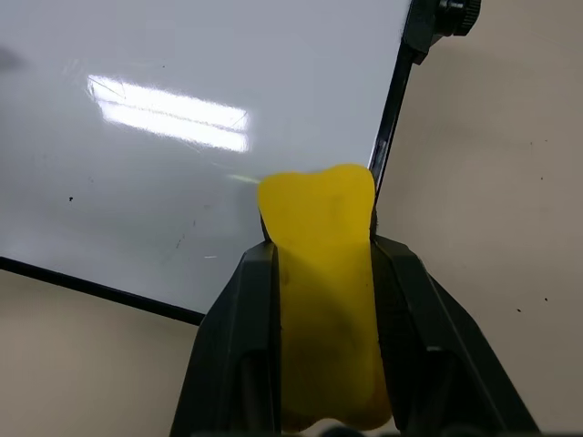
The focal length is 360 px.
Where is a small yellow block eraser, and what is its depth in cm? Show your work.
Pixel: (323, 272)
Endpoints: (314, 173), (332, 416)
Span in the image = sqrt((332 - 314)^2 + (416 - 173)^2) = 244 px
Real span ≈ 6.1 cm
Distance = focal length * real span / span in the image = 360 * 6.1 / 244 = 9.0 cm
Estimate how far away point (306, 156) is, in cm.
11.8
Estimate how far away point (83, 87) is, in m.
0.116
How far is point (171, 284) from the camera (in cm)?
11.2
